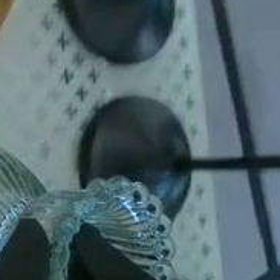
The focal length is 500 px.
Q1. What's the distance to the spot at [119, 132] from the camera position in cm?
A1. 23

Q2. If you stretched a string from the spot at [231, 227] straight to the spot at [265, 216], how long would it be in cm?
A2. 20

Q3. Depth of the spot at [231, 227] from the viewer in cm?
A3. 198

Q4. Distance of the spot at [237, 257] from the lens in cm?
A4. 200

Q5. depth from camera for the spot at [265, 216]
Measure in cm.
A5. 212

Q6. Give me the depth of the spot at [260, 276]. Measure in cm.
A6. 208

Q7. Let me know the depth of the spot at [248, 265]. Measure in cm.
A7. 204

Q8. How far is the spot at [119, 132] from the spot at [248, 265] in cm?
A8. 191

